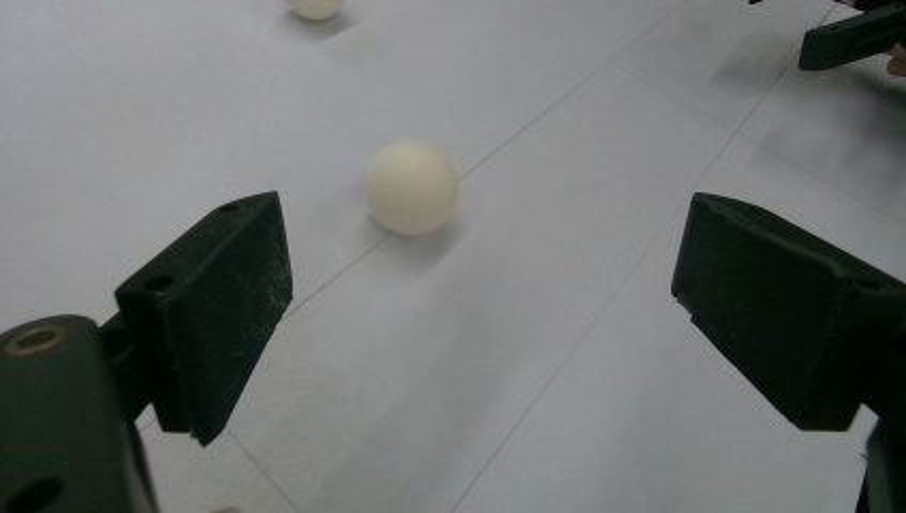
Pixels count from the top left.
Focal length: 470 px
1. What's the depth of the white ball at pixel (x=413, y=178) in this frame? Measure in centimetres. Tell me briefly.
Roughly 18.1 cm.
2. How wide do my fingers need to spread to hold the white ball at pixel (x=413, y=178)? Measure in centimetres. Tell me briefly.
The white ball at pixel (x=413, y=178): about 3.7 cm.
